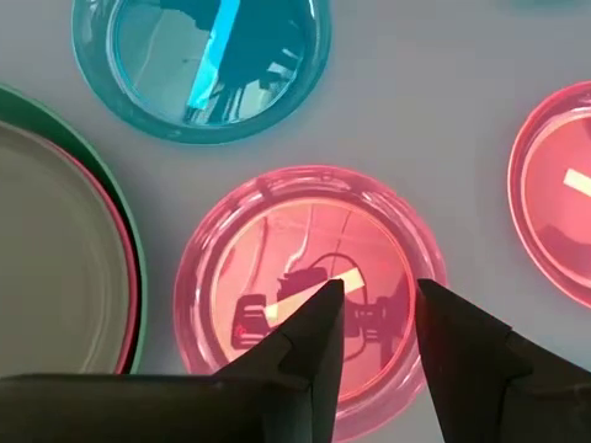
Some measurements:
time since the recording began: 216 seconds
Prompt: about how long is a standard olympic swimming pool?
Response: 50 metres

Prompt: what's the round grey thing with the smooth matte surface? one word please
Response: plate

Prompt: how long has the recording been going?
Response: 216 seconds

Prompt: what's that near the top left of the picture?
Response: it's a round, see-through teal dish.

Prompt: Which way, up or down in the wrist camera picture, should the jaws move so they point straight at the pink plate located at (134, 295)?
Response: Down.

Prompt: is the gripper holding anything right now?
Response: no, its jaws are open and it isn't holding anything.

